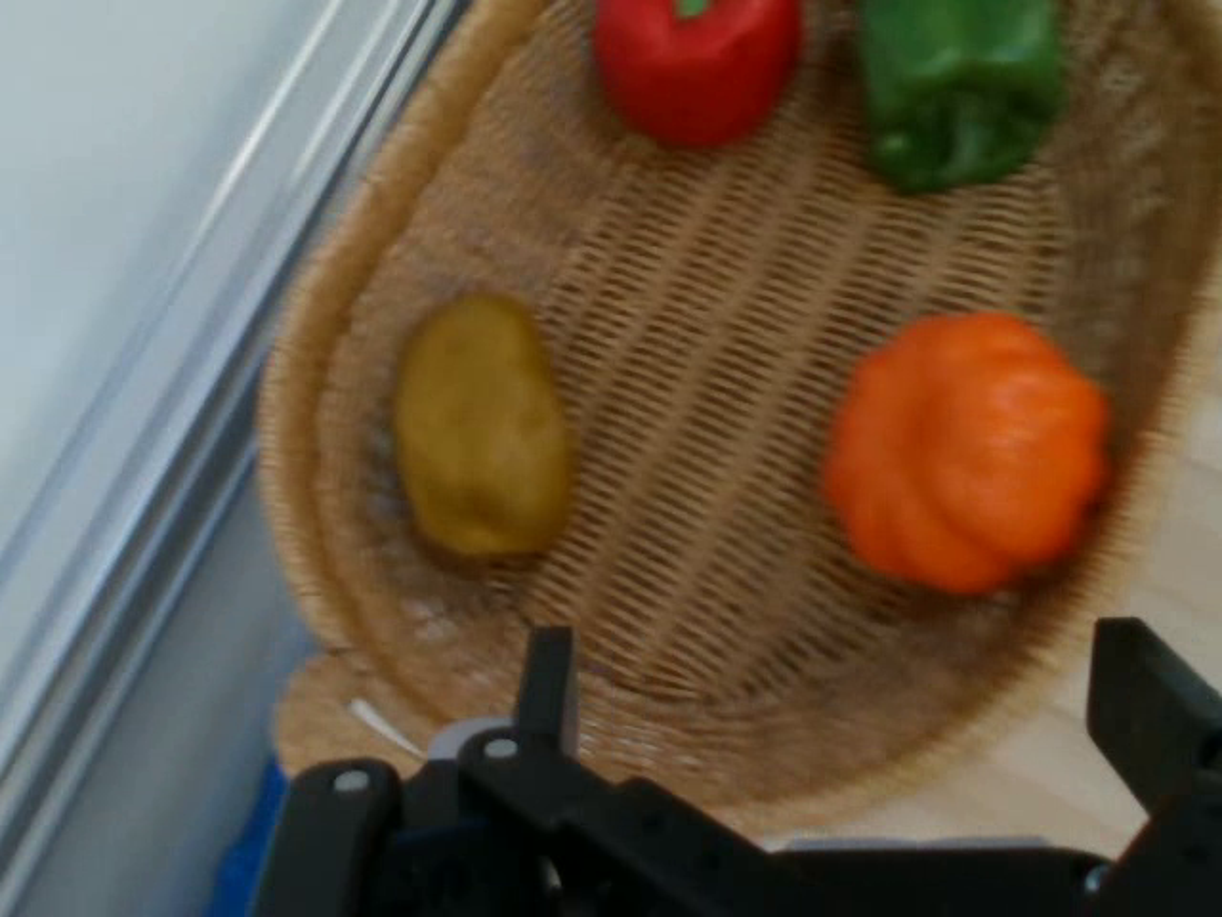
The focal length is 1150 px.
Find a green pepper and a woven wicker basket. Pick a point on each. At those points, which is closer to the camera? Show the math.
Green pepper: pixel (965, 75), depth ≈ 37.3 cm
Woven wicker basket: pixel (711, 291), depth ≈ 42.8 cm
Comparison: 37.3 < 42.8
Closer to the camera: green pepper
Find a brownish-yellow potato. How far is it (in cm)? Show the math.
Pixel: (482, 434)
Opposite edges: (454, 303), (504, 554)
Apparent size = √((504 - 454)² + (554 - 303)²) = 256 px
Physical size ≈ 8.7 cm
Distance = focal length · physical size / apparent size = 1150 · 8.7 / 256 = 39.1 cm
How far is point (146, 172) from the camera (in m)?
0.53
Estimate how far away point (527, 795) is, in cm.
12.1
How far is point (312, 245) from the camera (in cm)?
52.0
